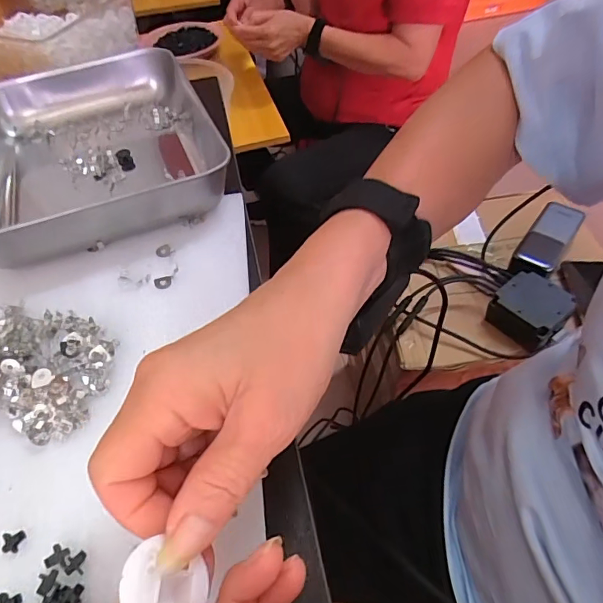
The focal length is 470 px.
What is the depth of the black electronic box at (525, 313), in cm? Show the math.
Opposite edges: (500, 287), (558, 332)
Actual size ≈ 9.5 cm
Size in the image = √((558 - 500)² + (332 - 287)²) = 73 px
Depth = focal length · actual size / size in the image = 470 · 9.5 / 73 = 61.2 cm
